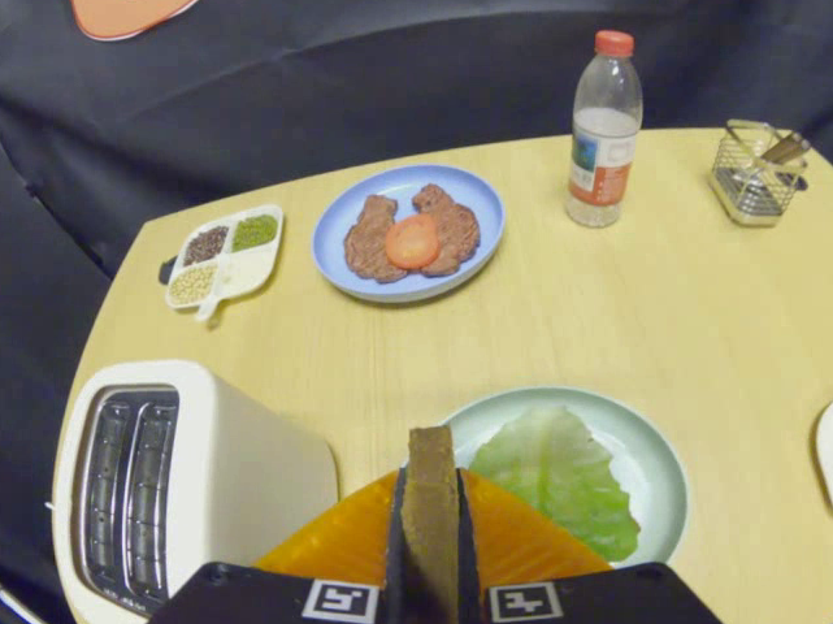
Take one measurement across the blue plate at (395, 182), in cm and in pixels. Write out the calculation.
True size ≈ 20.6 cm
Opposite edges: (313, 233), (502, 233)
Apparent size = 502 − 313 = 189 px
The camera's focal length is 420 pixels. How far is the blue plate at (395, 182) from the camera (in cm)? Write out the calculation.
Distance from the camera = focal length × true size / apparent size = 420 × 20.6 / 189 = 45.8 cm
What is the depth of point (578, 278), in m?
0.390
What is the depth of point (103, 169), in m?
0.534
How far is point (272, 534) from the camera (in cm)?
16.7
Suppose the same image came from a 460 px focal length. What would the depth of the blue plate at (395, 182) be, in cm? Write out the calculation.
Distance from the camera = focal length × true size / apparent size = 460 × 20.6 / 189 = 50.1 cm
